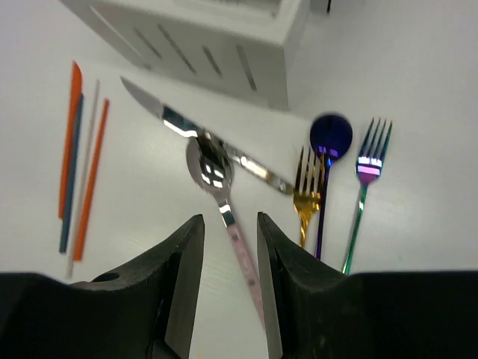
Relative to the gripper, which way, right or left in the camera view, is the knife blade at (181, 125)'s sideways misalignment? Left
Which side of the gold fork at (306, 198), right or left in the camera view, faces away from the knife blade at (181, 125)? Right
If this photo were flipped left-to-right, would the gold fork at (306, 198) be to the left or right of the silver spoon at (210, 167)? Left
